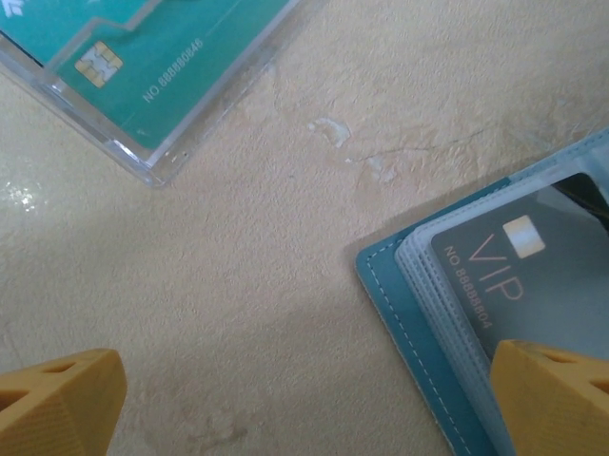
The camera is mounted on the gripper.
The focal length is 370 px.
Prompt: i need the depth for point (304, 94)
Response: Looking through the camera, point (304, 94) is about 13.7cm away.

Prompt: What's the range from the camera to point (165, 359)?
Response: By my estimate, point (165, 359) is 11.8cm from the camera.

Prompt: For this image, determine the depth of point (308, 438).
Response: In camera coordinates, point (308, 438) has a depth of 11.1cm.

